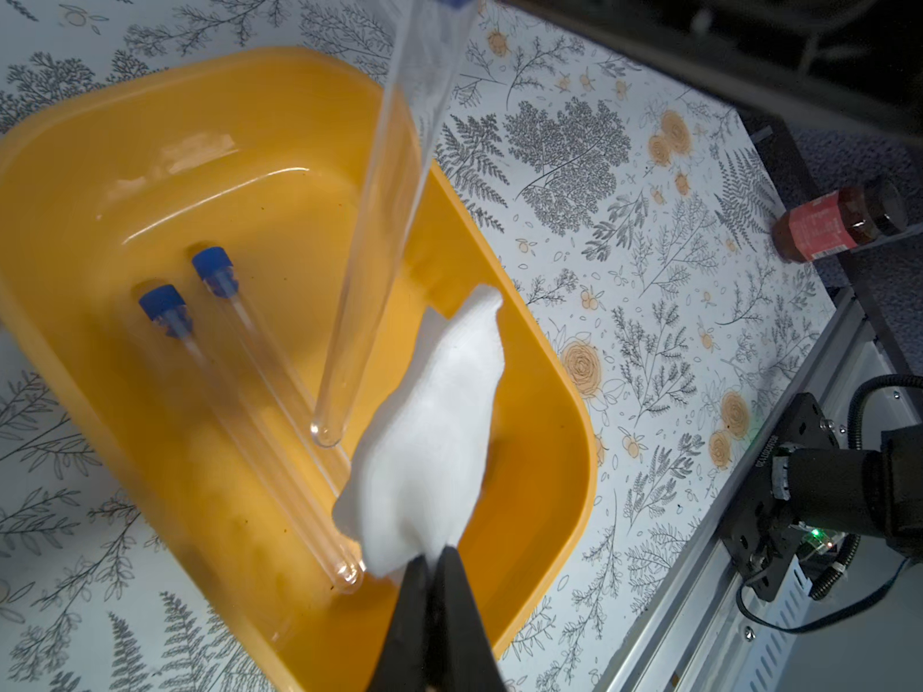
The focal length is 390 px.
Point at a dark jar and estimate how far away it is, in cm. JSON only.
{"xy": [855, 214], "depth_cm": 37.3}
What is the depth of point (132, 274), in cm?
17.6
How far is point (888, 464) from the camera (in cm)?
29.2
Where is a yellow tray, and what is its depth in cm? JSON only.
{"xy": [221, 150], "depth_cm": 18.0}
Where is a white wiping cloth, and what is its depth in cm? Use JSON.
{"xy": [394, 512], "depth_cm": 9.0}
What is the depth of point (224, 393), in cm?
18.3
